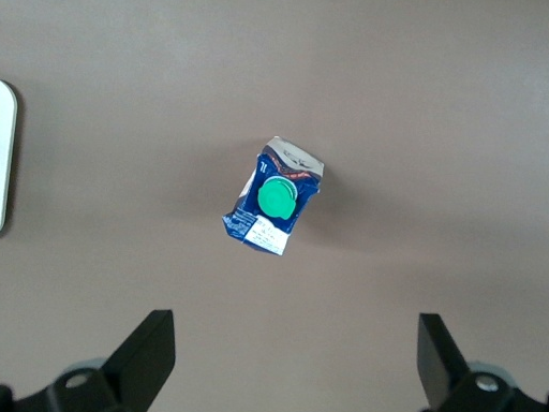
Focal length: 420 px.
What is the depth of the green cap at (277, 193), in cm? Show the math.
True size ≈ 3.4 cm
Opposite edges: (274, 217), (280, 177)
Size in pixels = sqrt((280 - 274)^2 + (217 - 177)^2) = 40 px
Distance from the camera = focal length * true size / size in pixels = 420 * 3.4 / 40 = 35.7 cm
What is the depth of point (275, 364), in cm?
58.7
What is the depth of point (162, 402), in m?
0.598
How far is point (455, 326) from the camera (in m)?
0.576
